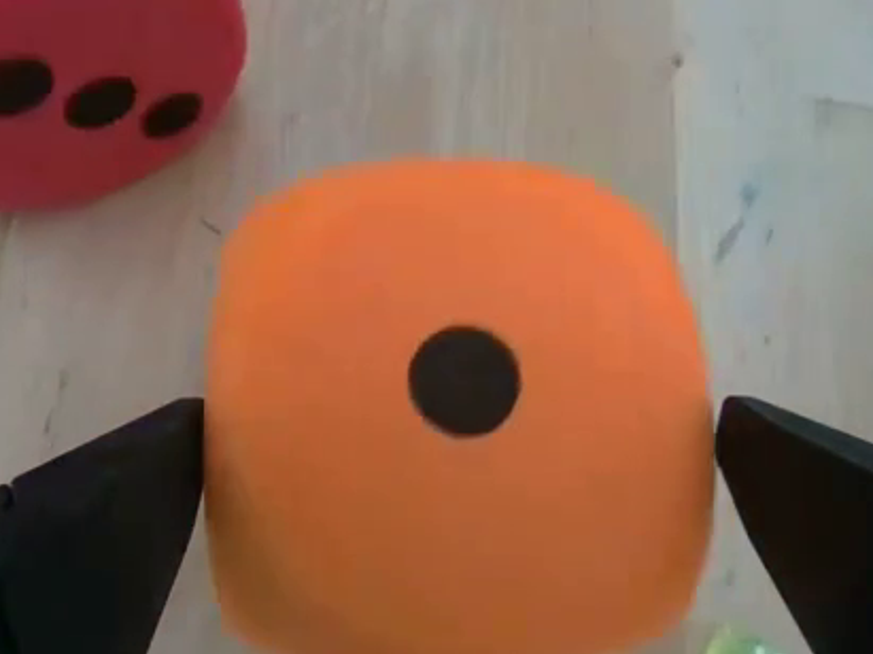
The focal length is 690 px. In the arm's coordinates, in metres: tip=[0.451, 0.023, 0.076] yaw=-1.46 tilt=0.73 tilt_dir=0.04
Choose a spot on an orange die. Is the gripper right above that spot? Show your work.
Orange die: pixel (453, 412)
Spot straight below the gripper: (462, 430)
Error right in the picture ≈ -0.002 m
Error up in the picture ≈ 0.000 m
Picture right, in the arm's axes = (cos(yaw), sin(yaw)) = (cos(-1.46), sin(-1.46)) = (0.111, -0.994)
Picture up, in the arm's axes = (-sin(yaw), cos(yaw)) = (0.994, 0.111)
Move = error right × picture right + error up × picture up = -0.002 × (0.111, -0.994) + 0.000 × (0.994, 0.111) = (0.000, 0.002) m
Goal = tip + move = (0.451, 0.023) + (0.000, 0.002) = (0.451, 0.025) m
Length of the move = √(0.000² + 0.002²) = 0.002 m
Lined up (within 0.02 m)? 0.002 < 0.02, so yes
